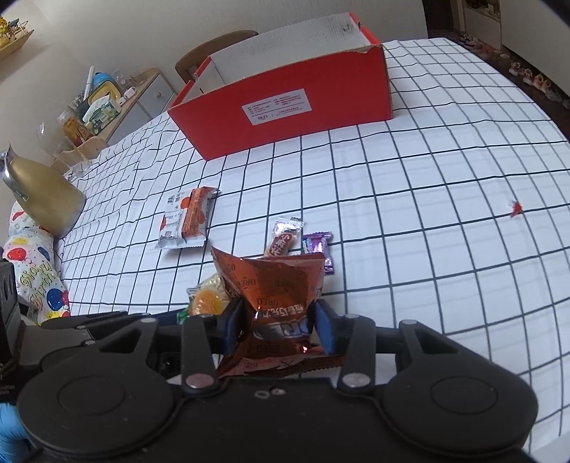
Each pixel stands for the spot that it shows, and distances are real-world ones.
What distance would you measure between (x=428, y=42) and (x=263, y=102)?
424 millimetres

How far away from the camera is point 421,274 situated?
19.1 centimetres

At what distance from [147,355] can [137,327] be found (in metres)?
0.019

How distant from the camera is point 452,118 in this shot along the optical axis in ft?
0.836

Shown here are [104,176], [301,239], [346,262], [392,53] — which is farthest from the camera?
[104,176]

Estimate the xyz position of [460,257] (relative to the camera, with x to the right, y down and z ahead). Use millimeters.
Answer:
(150, 12, 183)

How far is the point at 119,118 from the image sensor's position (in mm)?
746

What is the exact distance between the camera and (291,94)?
0.271 metres

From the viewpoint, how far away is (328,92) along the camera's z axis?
0.866ft

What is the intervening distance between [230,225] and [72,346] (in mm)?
208

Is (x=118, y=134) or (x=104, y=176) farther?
(x=118, y=134)

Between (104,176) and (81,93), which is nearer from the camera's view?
(104,176)

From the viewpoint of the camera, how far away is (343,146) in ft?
0.961

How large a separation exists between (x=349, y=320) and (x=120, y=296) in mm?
327

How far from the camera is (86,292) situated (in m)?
0.350

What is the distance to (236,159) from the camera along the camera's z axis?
35.6 cm

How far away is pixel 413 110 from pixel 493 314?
0.265 metres

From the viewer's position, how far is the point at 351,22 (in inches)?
12.38

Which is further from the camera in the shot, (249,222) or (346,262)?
(249,222)

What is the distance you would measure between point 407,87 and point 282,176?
24.4 centimetres

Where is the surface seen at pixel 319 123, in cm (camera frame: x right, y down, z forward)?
(5.1, -15.0, 30.8)

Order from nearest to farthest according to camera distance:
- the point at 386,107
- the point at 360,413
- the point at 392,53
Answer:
1. the point at 360,413
2. the point at 386,107
3. the point at 392,53

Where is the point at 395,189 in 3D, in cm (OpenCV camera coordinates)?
(11.4, -5.2, 23.9)
